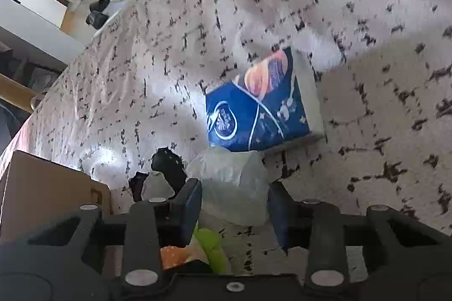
Input: I need the width of the blue tissue pack at (x=267, y=109). Measure in m. Round it.
Output: 0.05 m
Input: Give me the range from the camera to the cardboard box at (x=36, y=191). Measure in m. Round it.
Output: 0.21 m
